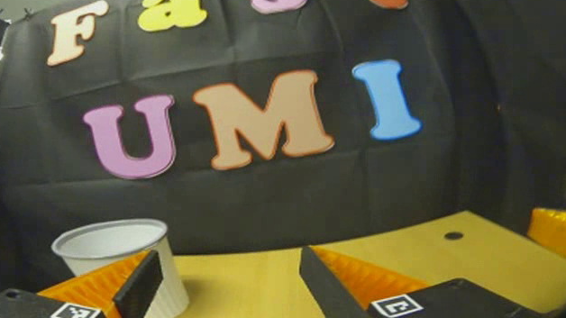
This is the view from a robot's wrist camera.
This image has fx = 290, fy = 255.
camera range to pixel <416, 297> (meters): 0.08
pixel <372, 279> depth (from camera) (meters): 0.11
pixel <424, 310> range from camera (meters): 0.07
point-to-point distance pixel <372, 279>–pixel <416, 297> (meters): 0.03
